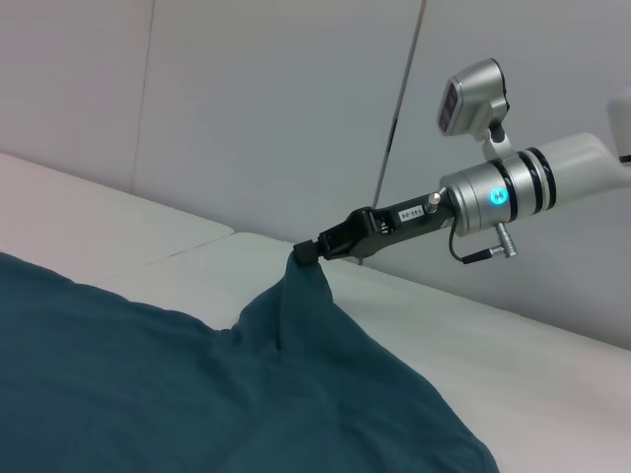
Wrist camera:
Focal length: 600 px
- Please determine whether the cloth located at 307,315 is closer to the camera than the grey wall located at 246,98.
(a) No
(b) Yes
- b
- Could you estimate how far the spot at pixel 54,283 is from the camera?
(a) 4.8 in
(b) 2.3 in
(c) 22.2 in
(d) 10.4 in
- c
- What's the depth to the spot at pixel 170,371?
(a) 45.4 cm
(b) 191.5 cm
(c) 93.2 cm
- a
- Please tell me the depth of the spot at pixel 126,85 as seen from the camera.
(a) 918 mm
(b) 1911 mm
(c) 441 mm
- a
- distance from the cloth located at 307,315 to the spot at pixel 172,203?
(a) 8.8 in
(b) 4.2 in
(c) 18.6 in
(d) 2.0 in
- c
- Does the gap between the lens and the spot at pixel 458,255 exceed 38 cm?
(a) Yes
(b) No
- a
